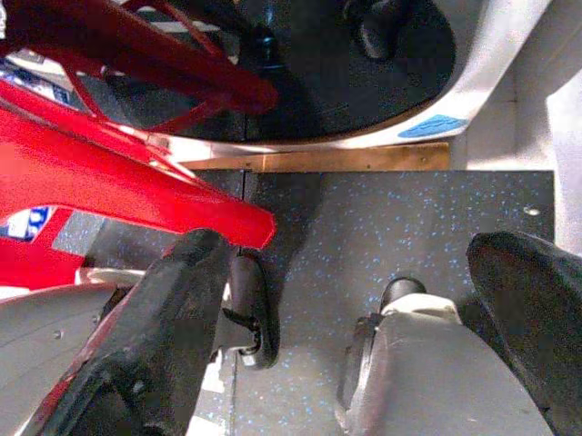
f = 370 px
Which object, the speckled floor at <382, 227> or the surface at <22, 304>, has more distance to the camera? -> the speckled floor at <382, 227>
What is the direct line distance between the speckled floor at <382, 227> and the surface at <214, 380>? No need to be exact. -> 392 millimetres
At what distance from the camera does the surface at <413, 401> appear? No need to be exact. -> 121 millimetres
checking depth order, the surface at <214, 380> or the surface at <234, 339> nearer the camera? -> the surface at <234, 339>
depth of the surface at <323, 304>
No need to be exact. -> 601 millimetres
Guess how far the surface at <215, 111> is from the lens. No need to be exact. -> 611 millimetres
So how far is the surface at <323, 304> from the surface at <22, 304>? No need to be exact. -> 451 millimetres
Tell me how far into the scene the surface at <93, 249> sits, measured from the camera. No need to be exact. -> 725 millimetres
